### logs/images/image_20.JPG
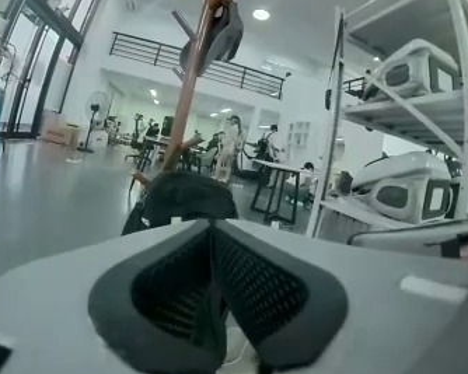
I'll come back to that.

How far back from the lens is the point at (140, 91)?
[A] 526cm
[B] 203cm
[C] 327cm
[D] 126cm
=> A
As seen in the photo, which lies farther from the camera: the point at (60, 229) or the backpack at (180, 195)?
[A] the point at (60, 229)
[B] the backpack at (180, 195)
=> A
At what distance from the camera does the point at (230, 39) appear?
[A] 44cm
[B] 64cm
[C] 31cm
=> A
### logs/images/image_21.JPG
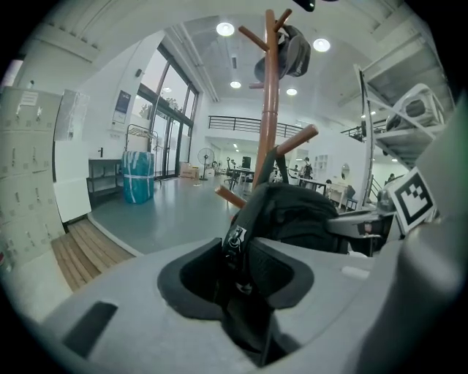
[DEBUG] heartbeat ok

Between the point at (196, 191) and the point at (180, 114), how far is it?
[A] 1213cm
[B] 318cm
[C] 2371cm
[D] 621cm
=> B
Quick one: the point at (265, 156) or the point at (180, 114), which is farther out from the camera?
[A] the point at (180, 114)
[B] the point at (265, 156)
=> A
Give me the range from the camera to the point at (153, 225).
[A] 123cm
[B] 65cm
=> A
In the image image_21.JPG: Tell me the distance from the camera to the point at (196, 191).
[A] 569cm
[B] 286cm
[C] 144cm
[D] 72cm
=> B
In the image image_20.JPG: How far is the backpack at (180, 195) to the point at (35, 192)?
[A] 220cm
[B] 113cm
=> A
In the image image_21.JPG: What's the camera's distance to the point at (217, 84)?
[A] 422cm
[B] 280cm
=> A
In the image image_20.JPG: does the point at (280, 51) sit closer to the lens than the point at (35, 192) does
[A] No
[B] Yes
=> A
